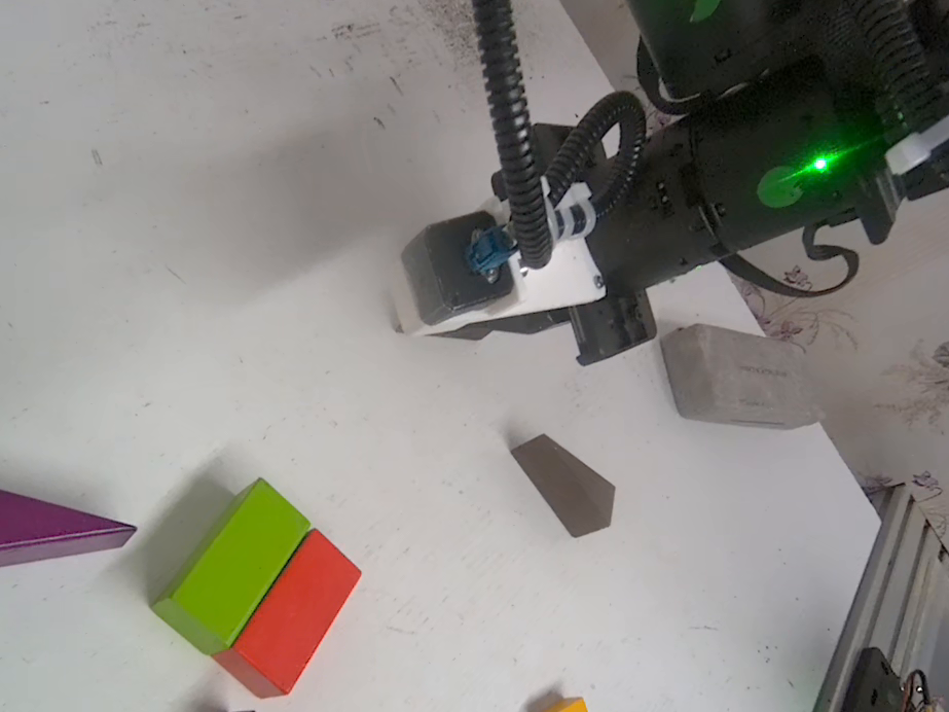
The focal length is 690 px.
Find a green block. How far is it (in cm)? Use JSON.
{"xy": [236, 566], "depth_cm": 27.4}
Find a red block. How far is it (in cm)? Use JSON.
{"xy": [291, 621], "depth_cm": 27.9}
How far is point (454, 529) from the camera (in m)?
0.375
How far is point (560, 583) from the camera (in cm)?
40.4
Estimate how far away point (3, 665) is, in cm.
24.7
